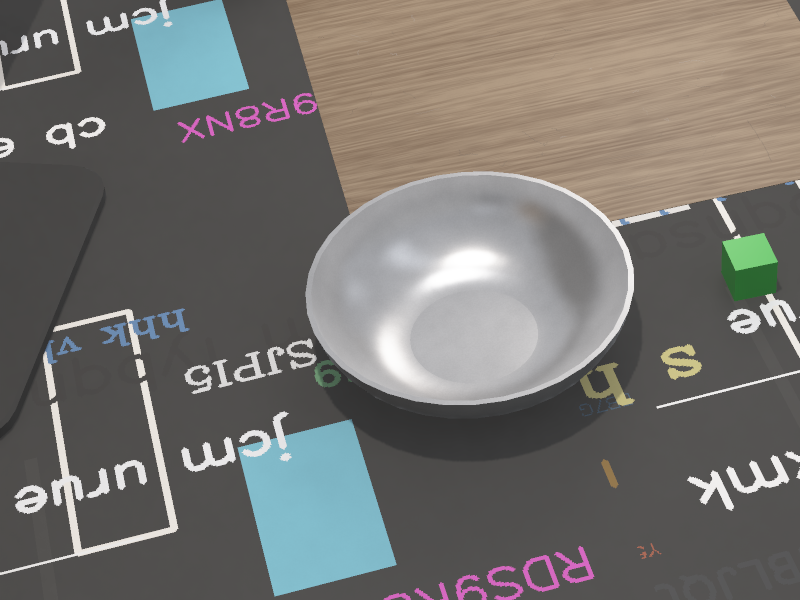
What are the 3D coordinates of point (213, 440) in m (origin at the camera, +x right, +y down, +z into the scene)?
(-0.098, 0.074, 1.025)

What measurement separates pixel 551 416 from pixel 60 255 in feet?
1.01

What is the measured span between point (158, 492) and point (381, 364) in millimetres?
136

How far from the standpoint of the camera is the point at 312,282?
1.04 metres

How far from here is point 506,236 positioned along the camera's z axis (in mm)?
1088

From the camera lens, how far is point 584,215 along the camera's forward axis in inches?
41.77

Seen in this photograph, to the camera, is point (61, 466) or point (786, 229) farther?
point (786, 229)

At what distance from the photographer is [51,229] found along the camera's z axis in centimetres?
113.8

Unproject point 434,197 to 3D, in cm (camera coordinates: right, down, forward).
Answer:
(1.9, -5.7, 108.9)

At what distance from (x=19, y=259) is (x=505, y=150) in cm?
29.3

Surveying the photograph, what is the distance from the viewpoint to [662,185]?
113.0 cm

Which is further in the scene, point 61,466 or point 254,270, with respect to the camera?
point 254,270

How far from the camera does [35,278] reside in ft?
3.64

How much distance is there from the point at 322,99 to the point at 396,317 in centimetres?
20.3

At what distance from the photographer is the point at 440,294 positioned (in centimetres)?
107.9

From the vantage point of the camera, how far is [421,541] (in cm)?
96.6

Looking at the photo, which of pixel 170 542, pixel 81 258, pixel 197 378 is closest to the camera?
pixel 170 542
